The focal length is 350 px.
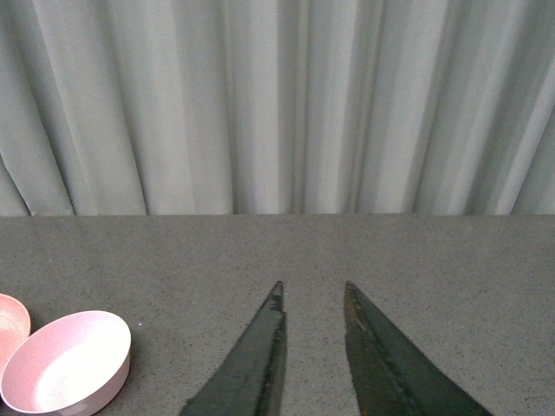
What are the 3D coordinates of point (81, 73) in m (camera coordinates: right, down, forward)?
(-0.307, -0.217, 0.534)

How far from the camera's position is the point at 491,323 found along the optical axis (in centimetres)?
46.1

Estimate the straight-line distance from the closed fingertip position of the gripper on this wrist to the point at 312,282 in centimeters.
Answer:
43.7

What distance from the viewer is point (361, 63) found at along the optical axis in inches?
23.15

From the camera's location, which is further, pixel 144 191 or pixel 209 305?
pixel 144 191

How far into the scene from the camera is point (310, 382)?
1.258 ft

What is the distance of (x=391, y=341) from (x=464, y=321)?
1.532ft

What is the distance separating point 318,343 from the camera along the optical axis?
0.43 metres

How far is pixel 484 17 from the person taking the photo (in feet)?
1.82

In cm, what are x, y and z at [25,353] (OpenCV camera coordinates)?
(-27.3, 15.2, 36.9)

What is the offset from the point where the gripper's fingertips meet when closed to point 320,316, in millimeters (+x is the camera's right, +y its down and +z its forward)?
(50, 119, 366)

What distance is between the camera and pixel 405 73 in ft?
1.94

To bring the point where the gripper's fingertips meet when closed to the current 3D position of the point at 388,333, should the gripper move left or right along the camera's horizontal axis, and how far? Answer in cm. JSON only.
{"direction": "right", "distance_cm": 1.7}

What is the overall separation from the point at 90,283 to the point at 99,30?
385 mm

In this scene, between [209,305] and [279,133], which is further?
[279,133]

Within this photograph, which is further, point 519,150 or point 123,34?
point 519,150

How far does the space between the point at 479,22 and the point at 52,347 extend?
0.77 m

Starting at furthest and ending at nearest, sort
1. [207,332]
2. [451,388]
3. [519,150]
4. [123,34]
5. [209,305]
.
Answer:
[519,150] → [123,34] → [209,305] → [207,332] → [451,388]

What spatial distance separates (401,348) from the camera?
0.237 ft

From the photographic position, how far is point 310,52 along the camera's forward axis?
0.59 meters

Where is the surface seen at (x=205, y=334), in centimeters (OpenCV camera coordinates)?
(-9.3, 15.7, 44.0)

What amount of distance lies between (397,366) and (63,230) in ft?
2.36

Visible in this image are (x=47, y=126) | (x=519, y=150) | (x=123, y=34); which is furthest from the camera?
(x=519, y=150)

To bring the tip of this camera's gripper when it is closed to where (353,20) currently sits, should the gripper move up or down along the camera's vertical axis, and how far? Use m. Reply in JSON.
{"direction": "up", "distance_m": 0.323}

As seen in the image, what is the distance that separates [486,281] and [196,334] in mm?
442

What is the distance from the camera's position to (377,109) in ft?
2.14

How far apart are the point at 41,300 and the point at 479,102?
2.562ft
